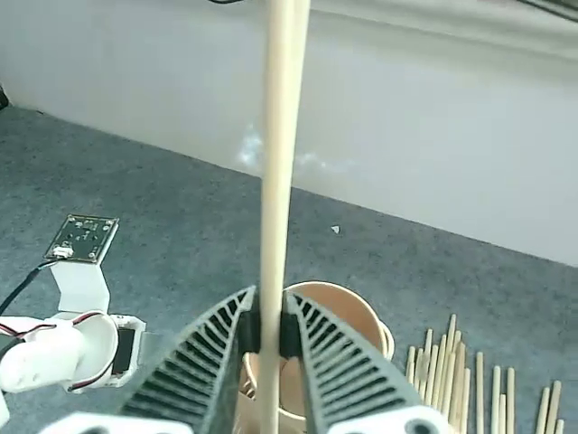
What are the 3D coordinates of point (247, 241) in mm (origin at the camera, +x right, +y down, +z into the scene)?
(-61, 29, 490)

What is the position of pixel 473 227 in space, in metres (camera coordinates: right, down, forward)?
(0.213, 0.012, 0.497)

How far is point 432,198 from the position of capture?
49.0 centimetres

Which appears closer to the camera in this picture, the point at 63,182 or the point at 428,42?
the point at 428,42

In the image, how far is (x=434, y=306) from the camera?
17.12 inches

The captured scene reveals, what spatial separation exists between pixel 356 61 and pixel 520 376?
0.341m

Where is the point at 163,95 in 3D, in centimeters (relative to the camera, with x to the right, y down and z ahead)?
(-17.3, -15.7, 52.6)

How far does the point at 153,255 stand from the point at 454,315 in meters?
0.341

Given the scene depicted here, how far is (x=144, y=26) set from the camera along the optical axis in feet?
1.519

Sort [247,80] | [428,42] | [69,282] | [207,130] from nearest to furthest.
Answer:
[69,282] < [428,42] < [247,80] < [207,130]

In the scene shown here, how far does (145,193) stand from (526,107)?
1.477ft

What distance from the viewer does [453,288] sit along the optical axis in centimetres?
45.0

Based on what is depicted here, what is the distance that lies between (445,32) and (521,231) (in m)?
0.256

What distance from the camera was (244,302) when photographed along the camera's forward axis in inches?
4.68

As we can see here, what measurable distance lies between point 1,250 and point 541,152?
1.983 feet

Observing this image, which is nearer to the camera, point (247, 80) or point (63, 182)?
point (247, 80)

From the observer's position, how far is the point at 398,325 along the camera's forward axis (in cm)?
42.0

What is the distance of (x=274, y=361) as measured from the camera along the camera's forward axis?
0.410ft

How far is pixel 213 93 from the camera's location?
1.625 feet

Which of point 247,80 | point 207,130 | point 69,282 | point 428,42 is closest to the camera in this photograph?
point 69,282

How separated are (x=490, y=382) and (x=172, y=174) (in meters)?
0.452

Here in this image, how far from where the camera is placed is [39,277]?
1.500 ft

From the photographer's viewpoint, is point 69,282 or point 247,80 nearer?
point 69,282
